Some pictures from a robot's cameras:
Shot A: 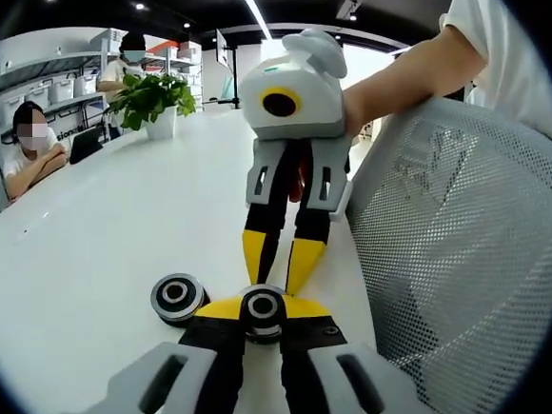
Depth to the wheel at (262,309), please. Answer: approximately 119 millimetres
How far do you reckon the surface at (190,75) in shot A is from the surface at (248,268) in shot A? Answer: approximately 4838 millimetres
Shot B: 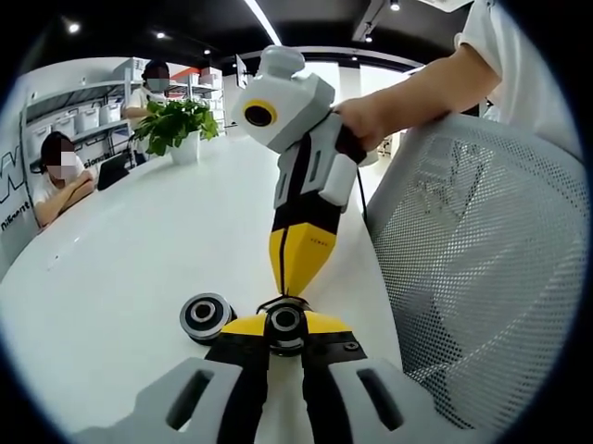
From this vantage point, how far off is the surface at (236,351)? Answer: approximately 67 millimetres
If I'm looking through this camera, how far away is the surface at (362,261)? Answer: approximately 196 millimetres
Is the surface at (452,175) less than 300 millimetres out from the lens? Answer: yes
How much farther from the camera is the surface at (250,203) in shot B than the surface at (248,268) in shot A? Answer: 177 millimetres
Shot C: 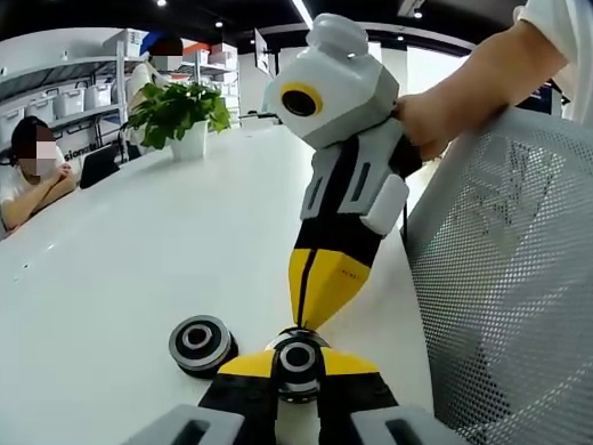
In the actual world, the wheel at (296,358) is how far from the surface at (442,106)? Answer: approximately 218 millimetres
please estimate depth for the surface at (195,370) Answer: approximately 112 millimetres
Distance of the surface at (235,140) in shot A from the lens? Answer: approximately 586 millimetres
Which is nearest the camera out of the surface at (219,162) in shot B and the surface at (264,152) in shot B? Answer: the surface at (219,162) in shot B
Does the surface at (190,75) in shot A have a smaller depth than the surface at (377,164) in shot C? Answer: no
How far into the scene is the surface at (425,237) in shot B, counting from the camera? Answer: approximately 172 millimetres
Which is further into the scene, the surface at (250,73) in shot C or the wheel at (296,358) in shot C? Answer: the surface at (250,73) in shot C
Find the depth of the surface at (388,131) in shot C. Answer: approximately 129 millimetres
